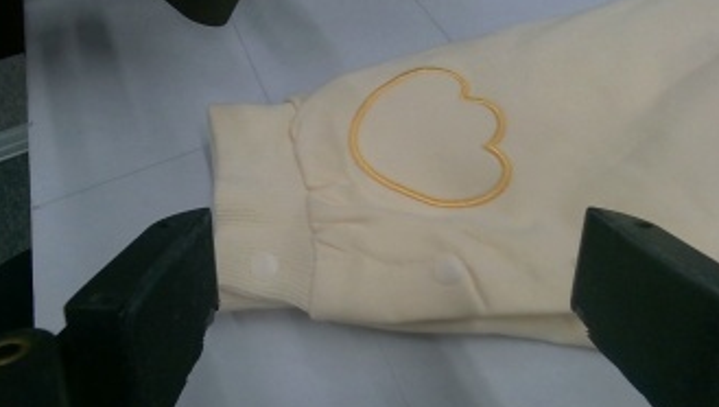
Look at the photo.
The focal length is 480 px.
Q: Tell me the distance from the camera to pixel [516, 3]. Report lengths in mm. A rough figure will do. Digits only.
A: 245
Q: Tell me the distance from the camera to pixel [97, 311]. Report lengths in mm. A rough figure will do. Digits only.
A: 62
Q: Tell me the distance from the camera to pixel [204, 243]. Report lengths in mm. A rough figure will do. Digits only.
A: 90
